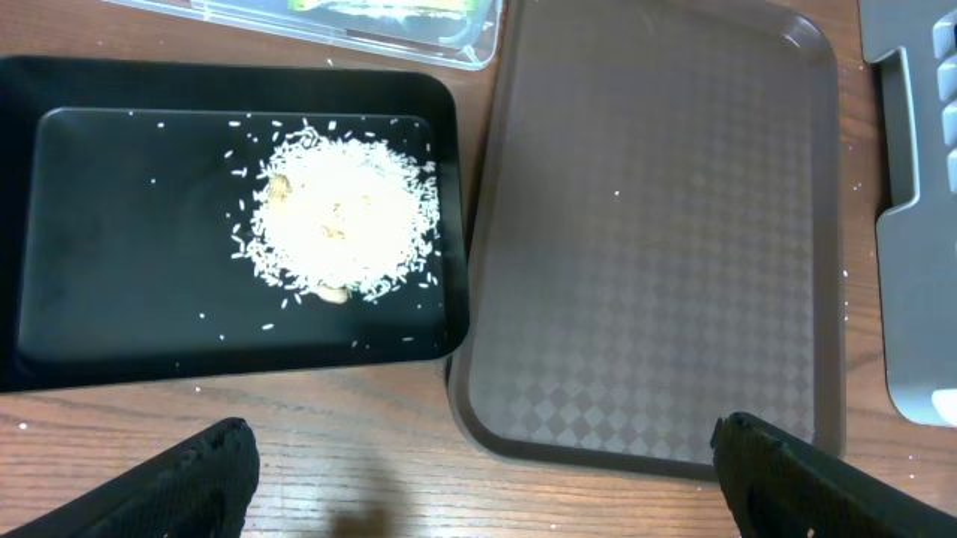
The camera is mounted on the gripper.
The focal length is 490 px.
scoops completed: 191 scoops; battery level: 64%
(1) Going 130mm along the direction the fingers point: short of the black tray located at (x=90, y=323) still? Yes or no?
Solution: Yes.
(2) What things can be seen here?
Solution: Black tray, white grains, tan pieces, brown tray, clear container, grey object, gripper fingers
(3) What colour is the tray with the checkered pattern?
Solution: The checkered tray is greyish brown.
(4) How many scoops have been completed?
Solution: 191 scoops
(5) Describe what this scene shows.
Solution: A black tray holding a pile of white rice-like grains with a few tan pieces sits on a wooden surface, next to an empty brown tray with a checkered pattern. Part of a clear plastic container shows at the top, and part of a grey object is at the right. Two dark gripper fingers reach in from the bottom corners.
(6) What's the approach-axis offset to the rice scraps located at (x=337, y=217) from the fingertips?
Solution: 230mm.
